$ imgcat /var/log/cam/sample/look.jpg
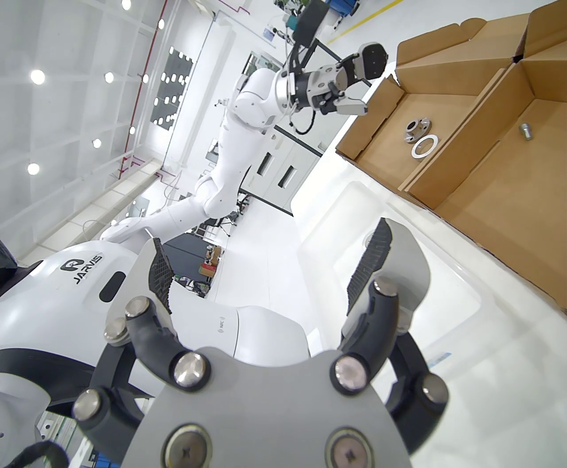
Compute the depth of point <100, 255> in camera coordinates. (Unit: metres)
About 0.40 m.
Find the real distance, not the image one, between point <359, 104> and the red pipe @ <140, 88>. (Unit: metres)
About 7.00 m.
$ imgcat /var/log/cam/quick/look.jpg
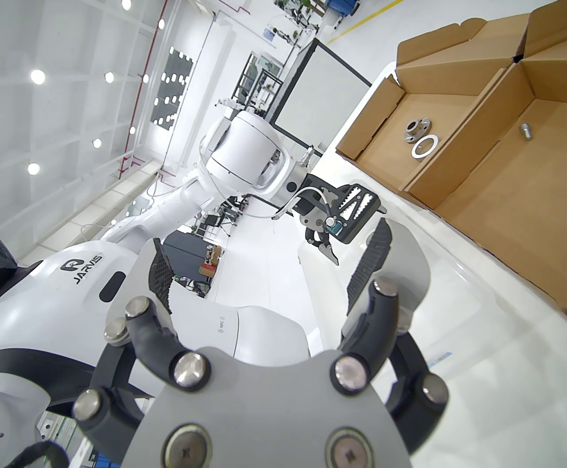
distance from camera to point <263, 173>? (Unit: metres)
About 0.32 m.
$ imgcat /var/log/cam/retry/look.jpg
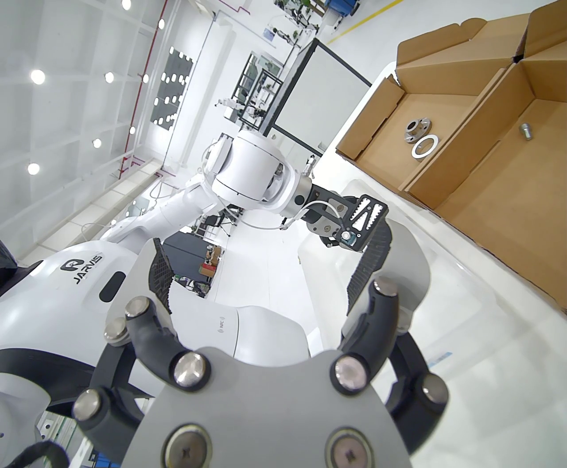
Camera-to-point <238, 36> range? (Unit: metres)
About 5.08 m.
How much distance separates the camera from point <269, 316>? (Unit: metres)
About 0.53 m.
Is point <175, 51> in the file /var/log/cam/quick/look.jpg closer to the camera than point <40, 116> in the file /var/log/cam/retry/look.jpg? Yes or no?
No.
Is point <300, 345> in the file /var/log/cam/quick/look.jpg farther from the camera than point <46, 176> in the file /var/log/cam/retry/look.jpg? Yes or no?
No.
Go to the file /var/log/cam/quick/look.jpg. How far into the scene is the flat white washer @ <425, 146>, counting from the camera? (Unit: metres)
About 0.39 m.
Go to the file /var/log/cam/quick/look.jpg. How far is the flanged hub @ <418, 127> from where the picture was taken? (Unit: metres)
About 0.41 m.
